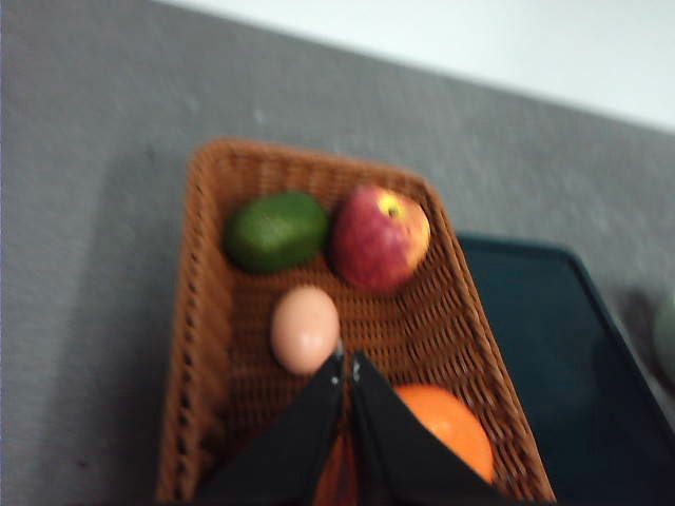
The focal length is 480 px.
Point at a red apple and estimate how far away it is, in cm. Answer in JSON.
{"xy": [381, 229], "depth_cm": 32.5}
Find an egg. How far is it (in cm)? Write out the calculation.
Location: (306, 320)
Edge pixels: (305, 286), (305, 373)
Size in the image = 373 - 286 = 87 px
True size ≈ 5.6 cm
Depth = focal length · true size / size in the image = 480 · 5.6 / 87 = 30.9 cm
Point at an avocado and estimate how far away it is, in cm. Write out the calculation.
Location: (277, 231)
Edge pixels: (225, 247), (327, 216)
Size in the image = √((327 - 225)² + (247 - 216)²) = 107 px
True size ≈ 7.5 cm
Depth = focal length · true size / size in the image = 480 · 7.5 / 107 = 33.6 cm
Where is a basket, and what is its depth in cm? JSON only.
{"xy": [228, 389], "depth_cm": 28.7}
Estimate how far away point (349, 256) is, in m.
0.338
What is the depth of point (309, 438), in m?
0.085
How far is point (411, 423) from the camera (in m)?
0.090
